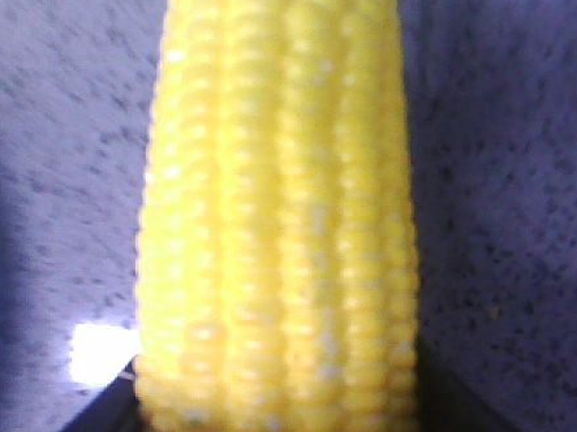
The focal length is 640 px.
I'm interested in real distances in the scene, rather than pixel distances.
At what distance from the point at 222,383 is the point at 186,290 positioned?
1.5 centimetres

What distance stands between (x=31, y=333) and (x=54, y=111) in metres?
0.058

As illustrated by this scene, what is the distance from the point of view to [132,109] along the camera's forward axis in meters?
0.163

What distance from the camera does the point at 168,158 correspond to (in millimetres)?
104

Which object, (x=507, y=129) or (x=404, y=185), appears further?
(x=507, y=129)

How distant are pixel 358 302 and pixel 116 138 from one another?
0.093 m

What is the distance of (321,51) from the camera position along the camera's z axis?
103mm

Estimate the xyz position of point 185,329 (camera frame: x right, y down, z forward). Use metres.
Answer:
(-0.015, 0.017, 0.096)

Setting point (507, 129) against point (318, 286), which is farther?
point (507, 129)

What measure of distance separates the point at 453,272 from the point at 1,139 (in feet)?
0.396

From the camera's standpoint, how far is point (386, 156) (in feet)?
0.341

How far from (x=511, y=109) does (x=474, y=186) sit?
1.9cm

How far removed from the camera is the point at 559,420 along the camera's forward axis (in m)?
0.142

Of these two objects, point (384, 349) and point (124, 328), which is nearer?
point (384, 349)

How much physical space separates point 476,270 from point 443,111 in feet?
0.121

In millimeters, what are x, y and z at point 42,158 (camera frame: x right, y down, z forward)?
(-65, -15, 167)

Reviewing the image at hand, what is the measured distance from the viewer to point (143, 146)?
162 millimetres

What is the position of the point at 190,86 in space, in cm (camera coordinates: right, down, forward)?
(-1.6, -2.1, 10.2)

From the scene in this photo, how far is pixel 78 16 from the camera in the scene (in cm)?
16.6

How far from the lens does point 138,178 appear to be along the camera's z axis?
16.2 centimetres

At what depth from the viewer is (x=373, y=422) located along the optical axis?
9.2 cm
